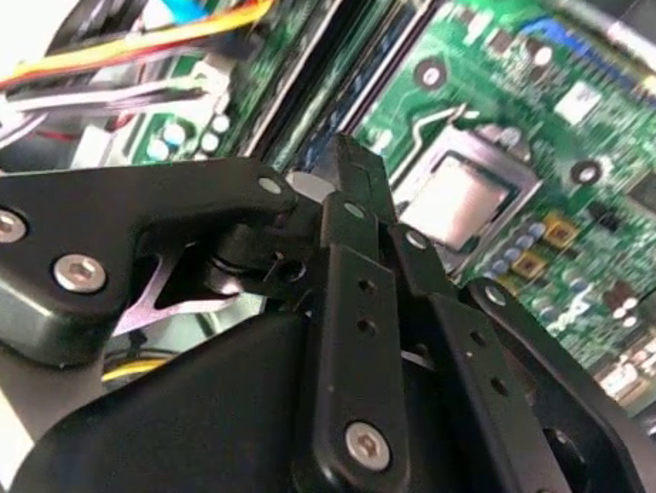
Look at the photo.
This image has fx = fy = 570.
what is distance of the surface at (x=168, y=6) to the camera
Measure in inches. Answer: around 5.8 inches
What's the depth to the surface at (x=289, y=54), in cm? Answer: around 18.9 centimeters
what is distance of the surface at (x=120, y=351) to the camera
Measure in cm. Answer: around 29.4 centimeters
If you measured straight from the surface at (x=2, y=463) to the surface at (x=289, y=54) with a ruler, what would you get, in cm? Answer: around 15.4 centimeters
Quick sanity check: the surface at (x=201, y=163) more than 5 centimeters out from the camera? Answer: yes
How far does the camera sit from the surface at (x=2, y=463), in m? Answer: around 0.068 meters
